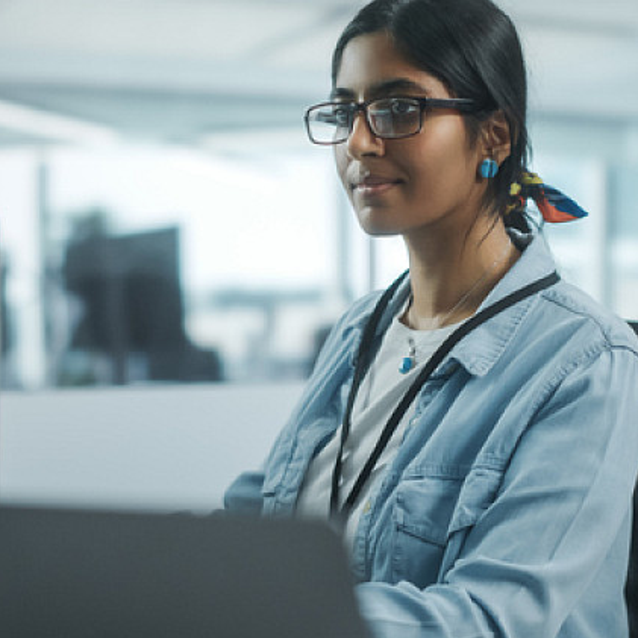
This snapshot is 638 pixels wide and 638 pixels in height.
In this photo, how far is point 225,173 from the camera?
3.15 m

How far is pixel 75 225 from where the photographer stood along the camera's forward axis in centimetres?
295

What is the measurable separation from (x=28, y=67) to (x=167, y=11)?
591mm

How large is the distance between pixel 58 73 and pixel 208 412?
1188 mm

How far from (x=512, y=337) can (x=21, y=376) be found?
1741 mm

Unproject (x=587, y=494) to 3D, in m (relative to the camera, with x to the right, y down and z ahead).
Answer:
(0.26, 0.17, 1.03)

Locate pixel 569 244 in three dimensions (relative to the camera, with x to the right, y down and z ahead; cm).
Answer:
(113, -33, 489)

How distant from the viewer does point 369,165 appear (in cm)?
132

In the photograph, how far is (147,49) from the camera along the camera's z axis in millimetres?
3375

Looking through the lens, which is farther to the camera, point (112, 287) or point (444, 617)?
point (112, 287)

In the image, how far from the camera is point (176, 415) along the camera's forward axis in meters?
2.50

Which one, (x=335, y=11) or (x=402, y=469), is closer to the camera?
(x=402, y=469)

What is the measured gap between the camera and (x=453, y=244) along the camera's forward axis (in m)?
1.35

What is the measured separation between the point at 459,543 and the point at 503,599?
13 centimetres

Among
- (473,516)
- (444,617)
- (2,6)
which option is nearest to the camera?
(444,617)

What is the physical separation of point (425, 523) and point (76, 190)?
2.04 metres

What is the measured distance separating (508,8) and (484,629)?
2.69ft

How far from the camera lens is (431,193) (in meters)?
1.30

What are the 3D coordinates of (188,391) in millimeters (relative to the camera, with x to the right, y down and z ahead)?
(-303, 169, 2522)

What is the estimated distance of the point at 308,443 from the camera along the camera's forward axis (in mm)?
1420

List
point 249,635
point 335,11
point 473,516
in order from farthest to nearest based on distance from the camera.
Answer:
point 335,11, point 473,516, point 249,635

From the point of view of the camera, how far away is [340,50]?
1.43 meters

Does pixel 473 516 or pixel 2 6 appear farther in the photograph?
pixel 2 6
